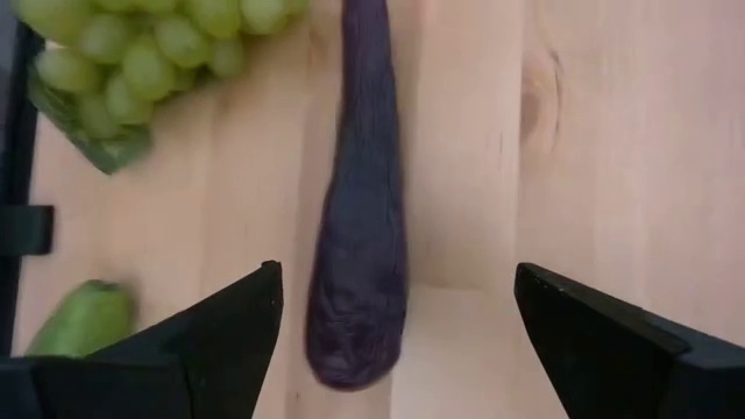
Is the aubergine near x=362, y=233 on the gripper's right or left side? Left.
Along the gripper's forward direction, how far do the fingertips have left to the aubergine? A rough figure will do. Around 2 cm.
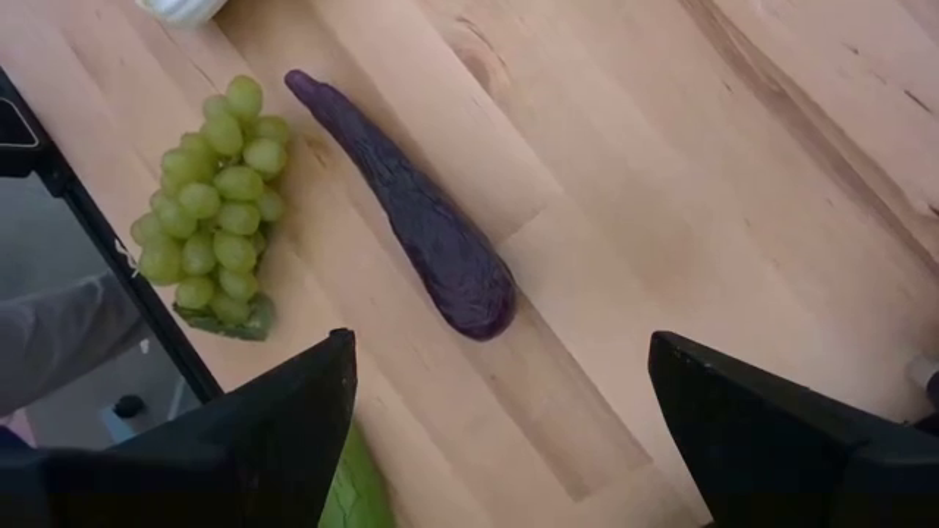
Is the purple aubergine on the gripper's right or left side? Left.
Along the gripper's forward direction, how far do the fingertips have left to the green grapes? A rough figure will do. Around 13 cm.
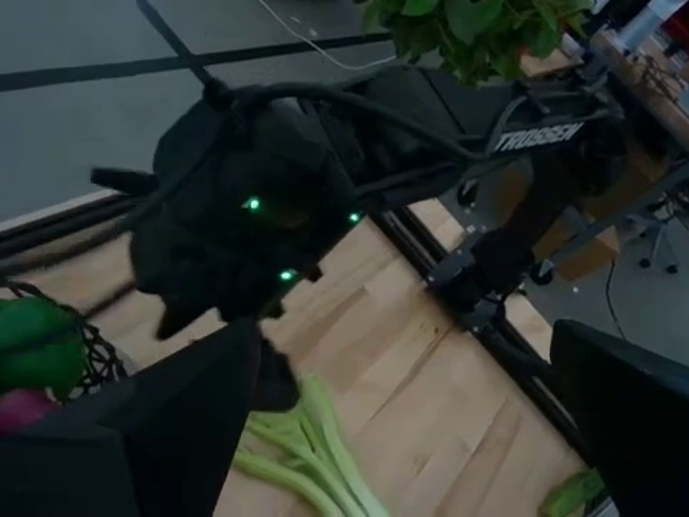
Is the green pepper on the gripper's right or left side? Left.
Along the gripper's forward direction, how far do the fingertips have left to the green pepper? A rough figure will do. Around 19 cm.
